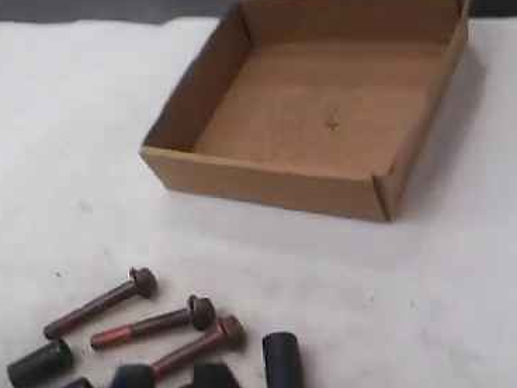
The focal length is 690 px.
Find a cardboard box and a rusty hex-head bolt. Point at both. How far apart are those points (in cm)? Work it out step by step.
Cardboard box: at (304, 106), depth ≈ 45.4 cm
Rusty hex-head bolt: at (225, 335), depth ≈ 35.3 cm
Gap in the image plane ≈ 14.7 cm
Depth gap = 45.4 - 35.3 = 10.1 cm
Total distance = √(gap in the image plane² + depth gap²) = √(14.7² + 10.1²) = 17.8 cm
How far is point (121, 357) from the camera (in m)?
0.385
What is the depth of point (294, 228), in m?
0.395
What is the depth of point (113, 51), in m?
0.589
